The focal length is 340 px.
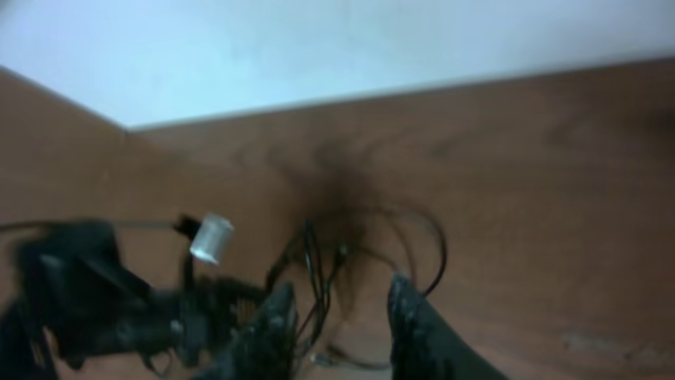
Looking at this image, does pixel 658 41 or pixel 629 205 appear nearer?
pixel 629 205

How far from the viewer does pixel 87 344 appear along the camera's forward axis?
28.2cm

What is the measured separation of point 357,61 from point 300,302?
351mm

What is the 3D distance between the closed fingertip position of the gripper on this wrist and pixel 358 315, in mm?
365

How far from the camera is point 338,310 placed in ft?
1.480

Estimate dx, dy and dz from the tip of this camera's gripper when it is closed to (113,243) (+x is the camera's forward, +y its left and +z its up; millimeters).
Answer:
(186, 182, -11)

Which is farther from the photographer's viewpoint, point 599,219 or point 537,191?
point 537,191

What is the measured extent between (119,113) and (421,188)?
830 millimetres

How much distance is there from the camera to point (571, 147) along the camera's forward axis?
0.375m

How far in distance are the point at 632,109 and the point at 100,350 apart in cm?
56.2

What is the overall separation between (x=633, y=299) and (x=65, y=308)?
0.481m

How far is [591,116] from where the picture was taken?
1.232ft

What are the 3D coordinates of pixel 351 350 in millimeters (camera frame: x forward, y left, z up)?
(423, -22, -202)

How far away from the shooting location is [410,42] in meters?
0.430

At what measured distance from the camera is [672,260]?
30.2cm

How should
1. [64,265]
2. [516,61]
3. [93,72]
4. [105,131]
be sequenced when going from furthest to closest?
[105,131], [93,72], [516,61], [64,265]

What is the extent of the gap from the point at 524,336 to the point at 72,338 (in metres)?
0.409

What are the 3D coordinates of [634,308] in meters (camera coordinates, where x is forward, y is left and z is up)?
(0.303, -0.269, -0.108)

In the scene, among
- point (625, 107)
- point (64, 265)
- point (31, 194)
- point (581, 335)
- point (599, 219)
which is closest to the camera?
point (64, 265)

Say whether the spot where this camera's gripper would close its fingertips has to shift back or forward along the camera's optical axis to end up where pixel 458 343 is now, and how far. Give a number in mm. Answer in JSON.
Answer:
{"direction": "back", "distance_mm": 33}

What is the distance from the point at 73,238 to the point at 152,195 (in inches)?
22.33

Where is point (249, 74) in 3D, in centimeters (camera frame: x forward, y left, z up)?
(57.8, 14.3, 19.2)

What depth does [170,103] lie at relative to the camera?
759mm

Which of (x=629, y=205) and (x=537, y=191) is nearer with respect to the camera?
(x=629, y=205)

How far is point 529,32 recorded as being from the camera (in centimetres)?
37.8

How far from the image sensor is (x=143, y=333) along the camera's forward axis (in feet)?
0.961

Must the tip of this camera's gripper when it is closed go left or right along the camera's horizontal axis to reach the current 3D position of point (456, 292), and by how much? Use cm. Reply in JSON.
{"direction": "right", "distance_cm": 13.8}
